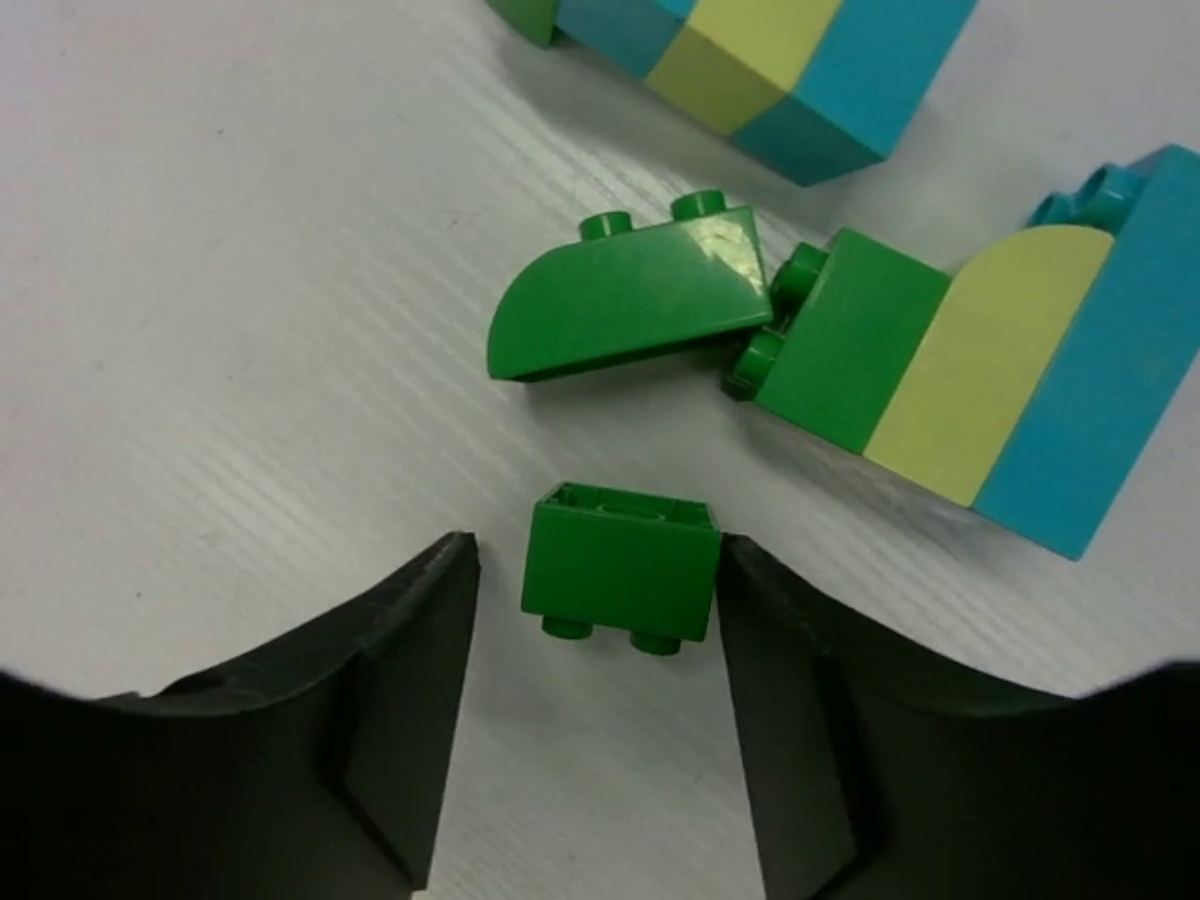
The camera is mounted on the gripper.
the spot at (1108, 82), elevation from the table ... 0 mm.
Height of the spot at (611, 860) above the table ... 0 mm.
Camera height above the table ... 150 mm.
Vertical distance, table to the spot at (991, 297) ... 32 mm.
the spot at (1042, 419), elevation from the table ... 32 mm.
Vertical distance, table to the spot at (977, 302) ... 32 mm.
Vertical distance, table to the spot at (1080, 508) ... 32 mm.
